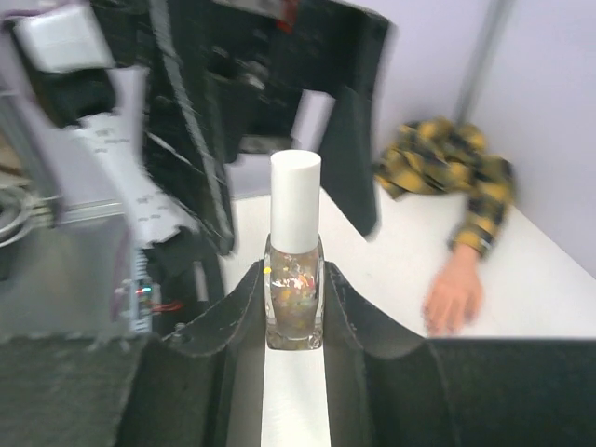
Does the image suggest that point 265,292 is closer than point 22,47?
Yes

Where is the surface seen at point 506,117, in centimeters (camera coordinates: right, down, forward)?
(48.7, -25.9, 84.6)

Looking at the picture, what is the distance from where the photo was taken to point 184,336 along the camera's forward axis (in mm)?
77

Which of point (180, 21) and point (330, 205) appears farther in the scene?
point (330, 205)

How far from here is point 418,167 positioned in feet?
2.794

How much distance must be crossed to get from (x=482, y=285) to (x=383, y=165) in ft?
1.230

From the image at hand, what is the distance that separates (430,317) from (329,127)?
49.8cm

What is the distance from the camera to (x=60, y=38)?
1.211 feet

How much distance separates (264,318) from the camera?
120 millimetres

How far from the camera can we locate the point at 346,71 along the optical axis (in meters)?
0.216

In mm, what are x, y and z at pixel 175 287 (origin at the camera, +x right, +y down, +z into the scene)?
(-218, 104, 640)

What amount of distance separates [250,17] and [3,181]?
0.948 m

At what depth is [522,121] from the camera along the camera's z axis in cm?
80.5

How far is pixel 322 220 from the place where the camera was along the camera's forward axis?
0.819 meters

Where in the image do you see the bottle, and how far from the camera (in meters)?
(295, 298), 0.121 meters

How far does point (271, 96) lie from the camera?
0.736 feet

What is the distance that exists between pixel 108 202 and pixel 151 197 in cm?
38.1

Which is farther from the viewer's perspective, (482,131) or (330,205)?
(482,131)
